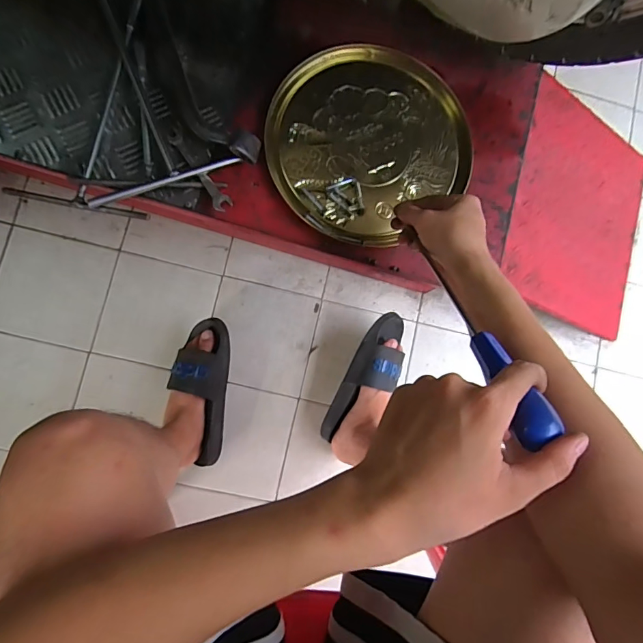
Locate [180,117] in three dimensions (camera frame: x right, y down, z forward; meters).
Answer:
(-0.173, -0.251, 0.529)

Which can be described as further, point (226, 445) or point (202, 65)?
point (226, 445)

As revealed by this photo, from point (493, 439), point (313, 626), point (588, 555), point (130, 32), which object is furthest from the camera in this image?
point (130, 32)

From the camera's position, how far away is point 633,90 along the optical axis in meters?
0.988

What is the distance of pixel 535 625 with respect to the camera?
0.306 metres

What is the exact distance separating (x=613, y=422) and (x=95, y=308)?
0.819 meters

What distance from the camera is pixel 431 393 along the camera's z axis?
0.255 m

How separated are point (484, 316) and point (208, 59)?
1.550 feet

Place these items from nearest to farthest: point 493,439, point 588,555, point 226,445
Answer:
point 493,439 → point 588,555 → point 226,445

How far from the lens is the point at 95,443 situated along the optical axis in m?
0.299

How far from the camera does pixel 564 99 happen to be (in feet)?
2.737

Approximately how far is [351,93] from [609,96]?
805mm

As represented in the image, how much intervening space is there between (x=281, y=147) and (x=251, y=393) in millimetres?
468

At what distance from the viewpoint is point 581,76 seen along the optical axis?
1005 mm

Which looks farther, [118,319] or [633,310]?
[633,310]

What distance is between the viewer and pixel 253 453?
821 mm

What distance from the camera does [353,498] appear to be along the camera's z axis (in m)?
0.238

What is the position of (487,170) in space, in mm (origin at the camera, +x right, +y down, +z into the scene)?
(224, -203, 578)

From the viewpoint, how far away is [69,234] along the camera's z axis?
0.823m

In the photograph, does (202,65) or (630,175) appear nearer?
(202,65)

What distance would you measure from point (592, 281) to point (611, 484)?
720mm

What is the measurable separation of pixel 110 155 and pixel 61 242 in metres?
0.391

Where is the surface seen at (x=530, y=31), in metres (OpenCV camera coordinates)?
(0.160, -0.222, 0.329)
